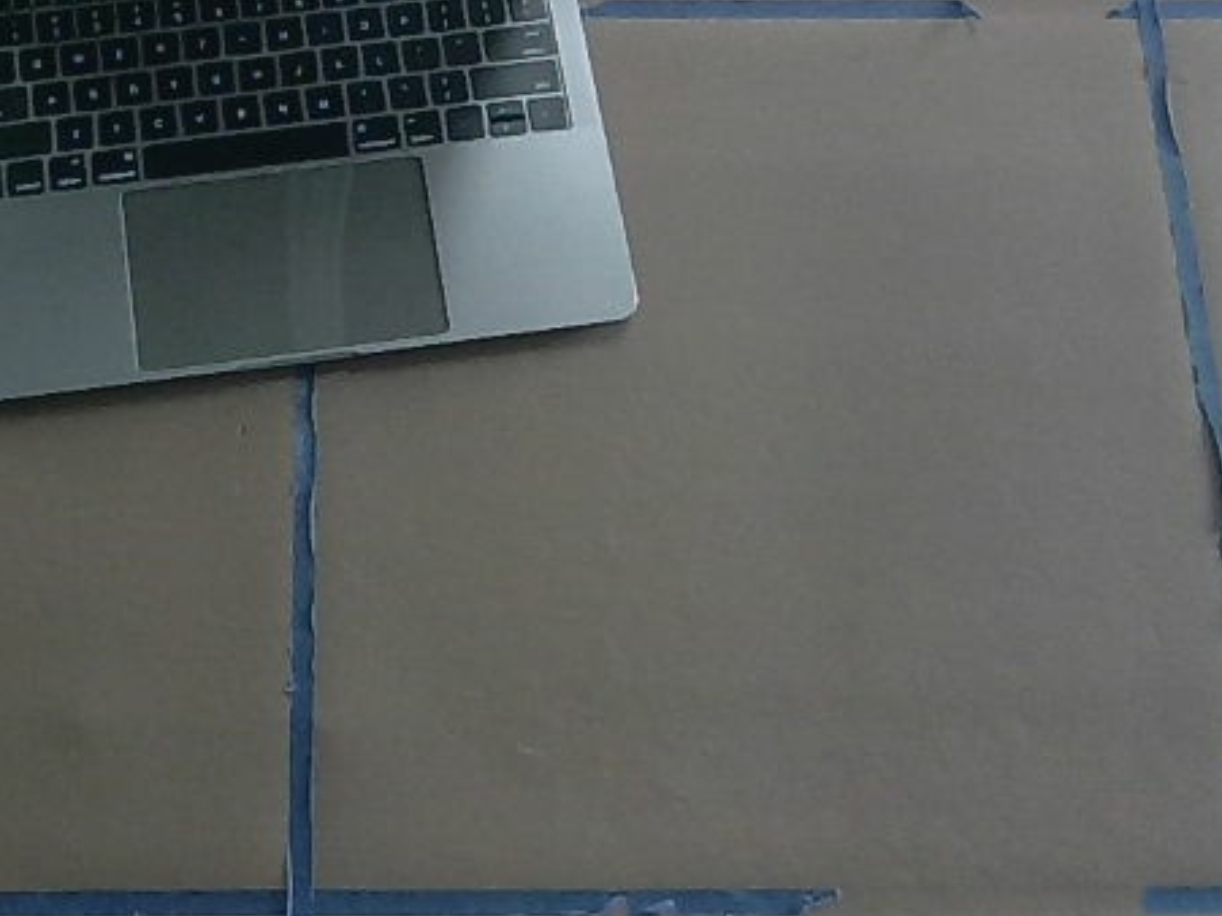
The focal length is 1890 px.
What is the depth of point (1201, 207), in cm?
86.1
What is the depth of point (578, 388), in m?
0.831
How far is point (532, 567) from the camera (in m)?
0.801
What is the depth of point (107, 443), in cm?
82.2
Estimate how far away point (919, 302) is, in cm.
85.2
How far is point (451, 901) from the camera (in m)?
0.759
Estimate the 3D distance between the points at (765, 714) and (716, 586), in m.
0.055
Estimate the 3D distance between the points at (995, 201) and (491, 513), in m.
0.275
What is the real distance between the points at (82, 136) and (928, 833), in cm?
46.7
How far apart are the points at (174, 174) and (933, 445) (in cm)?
35.6
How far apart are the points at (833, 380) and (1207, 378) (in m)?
0.166
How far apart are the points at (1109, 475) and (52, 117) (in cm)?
49.2
